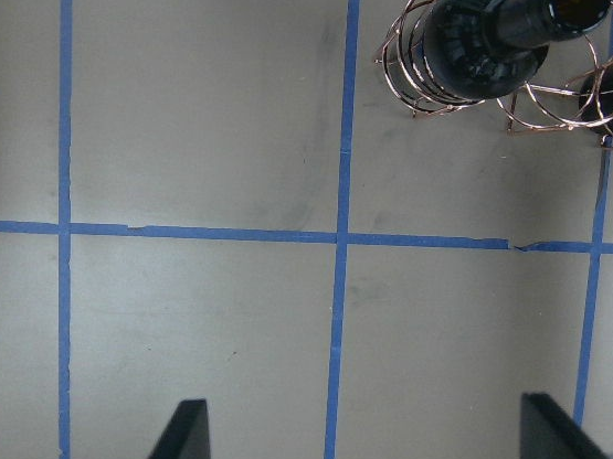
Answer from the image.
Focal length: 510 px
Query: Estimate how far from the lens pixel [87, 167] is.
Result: I'd estimate 44.9 cm.
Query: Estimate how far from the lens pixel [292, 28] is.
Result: I'd estimate 43.5 cm.
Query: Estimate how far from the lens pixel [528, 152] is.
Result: I'd estimate 45.1 cm.
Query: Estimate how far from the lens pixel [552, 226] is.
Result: I'd estimate 46.0 cm.
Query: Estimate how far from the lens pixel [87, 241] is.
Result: I'd estimate 45.8 cm.
